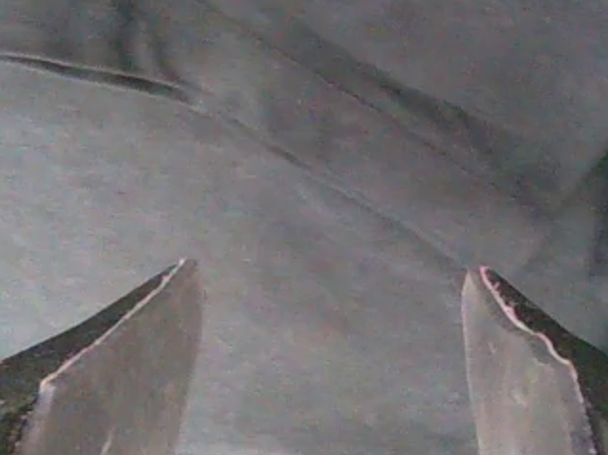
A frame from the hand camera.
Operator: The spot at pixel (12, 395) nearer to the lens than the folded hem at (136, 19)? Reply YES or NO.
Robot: YES
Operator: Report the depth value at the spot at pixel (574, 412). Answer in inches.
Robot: 3.0 in
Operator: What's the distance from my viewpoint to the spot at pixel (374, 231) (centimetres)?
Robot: 18.3 cm
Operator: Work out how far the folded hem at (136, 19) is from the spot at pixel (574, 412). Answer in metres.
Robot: 0.131 m
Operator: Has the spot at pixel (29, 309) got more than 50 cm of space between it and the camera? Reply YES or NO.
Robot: NO
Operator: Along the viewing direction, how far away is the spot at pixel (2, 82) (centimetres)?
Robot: 19.6 cm
